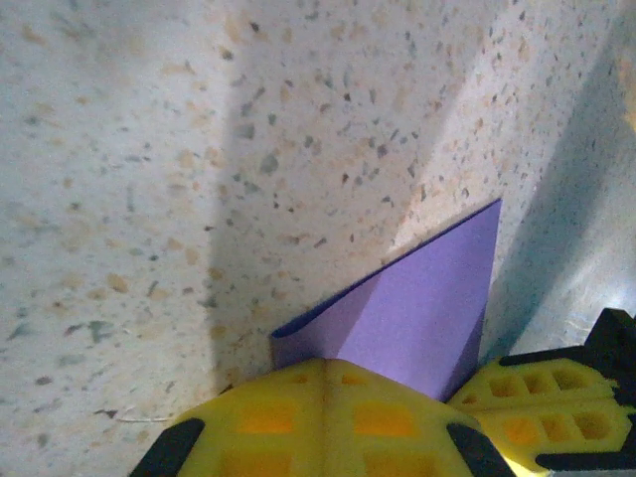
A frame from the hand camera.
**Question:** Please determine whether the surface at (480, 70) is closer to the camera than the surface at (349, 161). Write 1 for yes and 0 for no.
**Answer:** 0

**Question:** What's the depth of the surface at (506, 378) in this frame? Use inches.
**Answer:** 6.2 in

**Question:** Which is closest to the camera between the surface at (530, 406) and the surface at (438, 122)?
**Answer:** the surface at (438, 122)

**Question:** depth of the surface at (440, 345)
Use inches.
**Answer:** 5.3 in

